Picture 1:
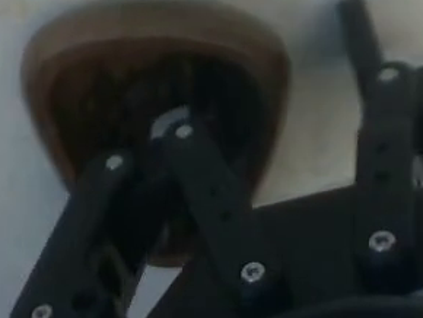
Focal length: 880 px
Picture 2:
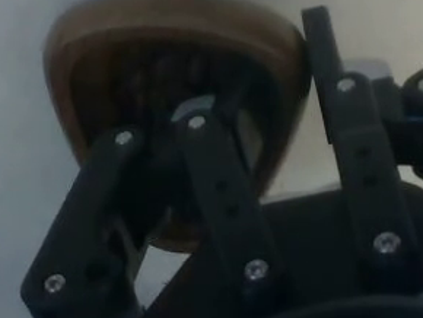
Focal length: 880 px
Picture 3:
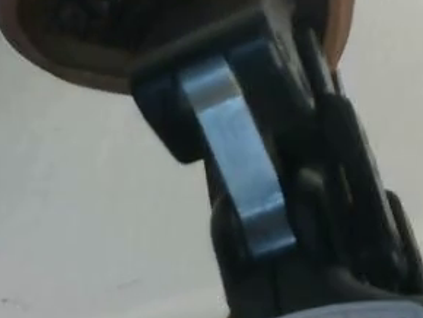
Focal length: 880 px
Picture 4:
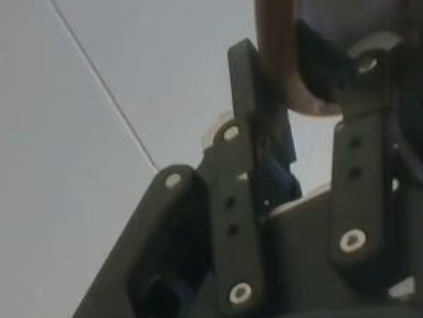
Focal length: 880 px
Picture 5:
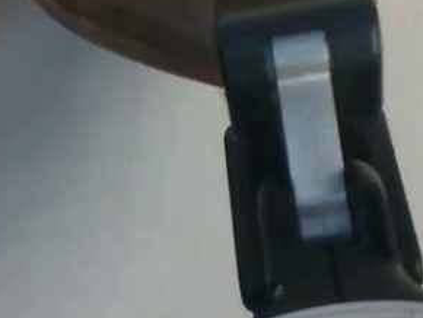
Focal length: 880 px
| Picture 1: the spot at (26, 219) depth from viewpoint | 30.5cm. |
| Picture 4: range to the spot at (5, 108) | 116.2cm. |
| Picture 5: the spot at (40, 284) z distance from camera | 39.1cm. |
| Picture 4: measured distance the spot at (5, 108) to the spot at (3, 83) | 3.3cm. |
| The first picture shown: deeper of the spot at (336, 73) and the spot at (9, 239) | The spot at (9, 239). |
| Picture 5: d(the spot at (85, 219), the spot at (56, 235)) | 1.5cm. |
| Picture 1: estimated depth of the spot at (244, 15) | 25.6cm. |
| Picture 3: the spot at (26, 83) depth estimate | 42.7cm. |
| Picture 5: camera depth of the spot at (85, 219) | 37.5cm. |
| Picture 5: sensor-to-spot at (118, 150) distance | 35.7cm. |
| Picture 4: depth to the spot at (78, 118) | 120.3cm. |
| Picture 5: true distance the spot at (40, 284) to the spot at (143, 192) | 6.5cm. |
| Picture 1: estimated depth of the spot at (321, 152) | 28.3cm. |
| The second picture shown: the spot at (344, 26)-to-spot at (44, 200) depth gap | 5.4cm. |
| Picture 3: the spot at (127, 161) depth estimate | 47.6cm. |
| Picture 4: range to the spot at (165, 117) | 125.0cm. |
